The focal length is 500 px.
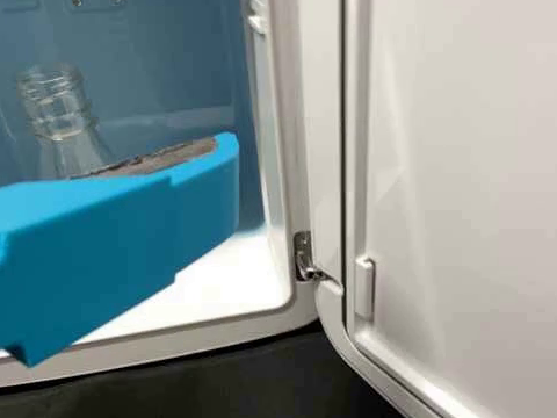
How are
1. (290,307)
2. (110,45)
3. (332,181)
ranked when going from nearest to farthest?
(332,181)
(290,307)
(110,45)

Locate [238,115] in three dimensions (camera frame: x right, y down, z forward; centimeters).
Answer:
(-3.7, -8.6, 46.9)

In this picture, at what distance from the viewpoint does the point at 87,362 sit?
12.24 inches

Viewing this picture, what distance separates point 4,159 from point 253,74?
0.246m

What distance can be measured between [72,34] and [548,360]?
0.397m

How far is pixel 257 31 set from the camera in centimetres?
26.7

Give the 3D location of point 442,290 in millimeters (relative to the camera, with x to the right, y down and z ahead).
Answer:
(70, 35, 215)

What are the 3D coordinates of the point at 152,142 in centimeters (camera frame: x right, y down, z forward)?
(-11.5, -6.1, 46.5)

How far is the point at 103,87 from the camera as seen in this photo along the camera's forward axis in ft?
1.423

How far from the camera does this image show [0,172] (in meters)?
0.419

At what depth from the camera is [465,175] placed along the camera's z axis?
0.185 meters

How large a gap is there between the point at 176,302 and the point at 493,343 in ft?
0.649

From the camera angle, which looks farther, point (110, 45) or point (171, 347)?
point (110, 45)

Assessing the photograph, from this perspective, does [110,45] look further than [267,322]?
Yes

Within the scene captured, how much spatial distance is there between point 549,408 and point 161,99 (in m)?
0.371

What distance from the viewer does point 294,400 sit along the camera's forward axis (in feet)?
0.943

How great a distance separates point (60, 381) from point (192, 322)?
9.3 centimetres

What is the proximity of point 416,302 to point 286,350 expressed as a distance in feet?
0.384

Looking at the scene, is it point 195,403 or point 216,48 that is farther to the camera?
point 216,48

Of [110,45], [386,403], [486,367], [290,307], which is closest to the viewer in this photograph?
[486,367]

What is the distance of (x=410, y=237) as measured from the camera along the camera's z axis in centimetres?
22.1

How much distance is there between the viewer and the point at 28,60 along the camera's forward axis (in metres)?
0.412

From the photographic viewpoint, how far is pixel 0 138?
0.422 m
